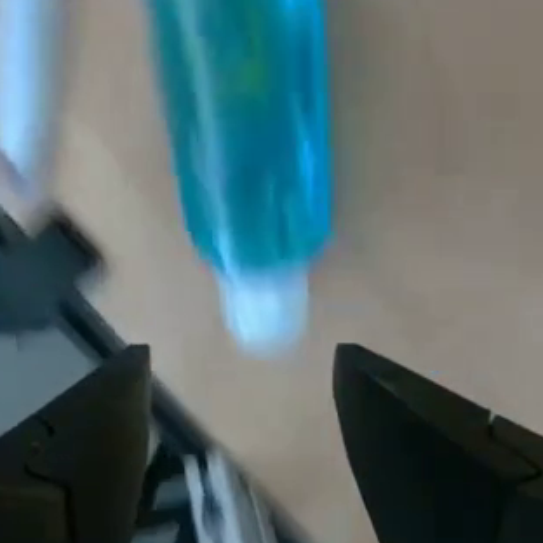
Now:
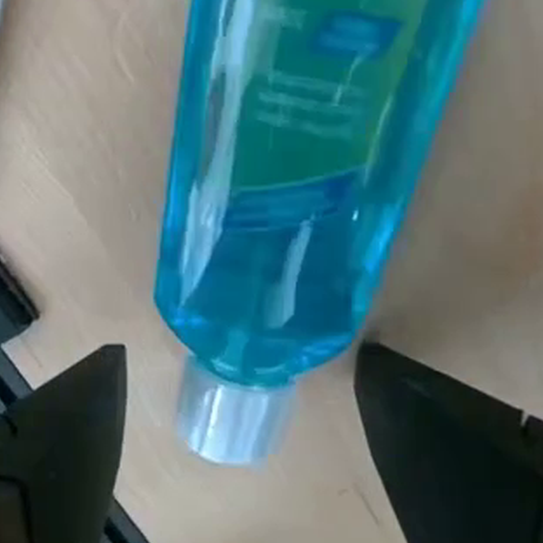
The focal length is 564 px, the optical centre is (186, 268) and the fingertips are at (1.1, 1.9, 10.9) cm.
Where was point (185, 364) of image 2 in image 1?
[216, 274]
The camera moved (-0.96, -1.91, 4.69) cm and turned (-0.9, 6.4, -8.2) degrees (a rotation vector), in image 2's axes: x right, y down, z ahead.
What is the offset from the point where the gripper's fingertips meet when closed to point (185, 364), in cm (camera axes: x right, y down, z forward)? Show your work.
Match in image 1: (216, 274)
Lens distortion: small
Without the rotation = (216, 274) rotated by (0.9, -6.4, 8.2) degrees = (153, 265)
Parallax in y = 265 - 364 = -99 px
Pixels from centre = 265 - 268 = -3 px
Depth = (focal length × move down - pixels from centre × move ahead) / parallax = (564 × (-1.91) - (-3) × 4.69) / (-99) = (-1077.24 - (-14.07)) / (-99) = -1063.17 / (-99) = 10.7 cm
Right of the camera = (x - centre x) × depth / focal length = (185 - 186) × 10.7 / 564 = 0.0 cm
Down from the camera = (y - centre y) × depth / focal length = (364 - 268) × 10.7 / 564 = 1.8 cm
Offset = (right, down, depth) - fingertips = (0.0, 1.8, 10.7) - (1.1, 1.9, 10.9) = (-1.1, -0.1, -0.2) cm
Is that point where the fingertips would close? yes
